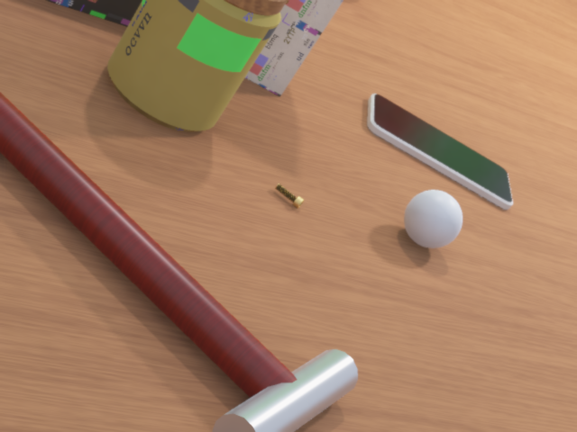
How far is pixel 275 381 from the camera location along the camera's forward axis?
637 mm

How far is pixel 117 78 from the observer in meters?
0.830

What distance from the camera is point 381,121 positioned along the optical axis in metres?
1.033

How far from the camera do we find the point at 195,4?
2.581 ft

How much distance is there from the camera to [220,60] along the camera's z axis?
2.647ft

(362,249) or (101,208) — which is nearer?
(101,208)

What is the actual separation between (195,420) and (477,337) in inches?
11.41

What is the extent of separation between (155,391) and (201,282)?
0.364 feet

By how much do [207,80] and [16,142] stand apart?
0.168m

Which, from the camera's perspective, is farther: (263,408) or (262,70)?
(262,70)

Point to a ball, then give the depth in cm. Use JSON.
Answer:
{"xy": [433, 219], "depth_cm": 88.1}

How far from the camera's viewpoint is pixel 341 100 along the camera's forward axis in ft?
3.420

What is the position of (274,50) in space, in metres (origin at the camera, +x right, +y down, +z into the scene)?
(-0.011, -0.129, 0.958)

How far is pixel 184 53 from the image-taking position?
2.630 feet

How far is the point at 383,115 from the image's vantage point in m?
1.044

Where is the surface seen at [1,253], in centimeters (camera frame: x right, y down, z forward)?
(-14.8, 1.9, 63.5)

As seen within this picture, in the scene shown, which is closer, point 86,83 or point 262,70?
point 86,83

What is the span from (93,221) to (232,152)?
0.207 meters
